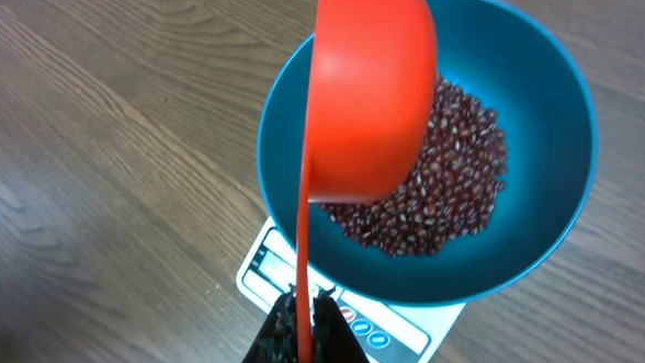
<question>Say the depth of the spot at (283,347). (in centimeters) A rough figure will do.</question>
<answer>6</answer>
<question>Say the depth of the spot at (319,263). (in centimeters) A rough figure will do.</question>
<answer>19</answer>
<question>Say the depth of the spot at (131,319). (in centimeters) A rough figure will do.</question>
<answer>33</answer>
<question>Say the depth of the spot at (439,270). (in centimeters) A rough figure will do.</question>
<answer>21</answer>
<question>Say the depth of the spot at (20,269). (in centimeters) A rough figure will do.</question>
<answer>37</answer>
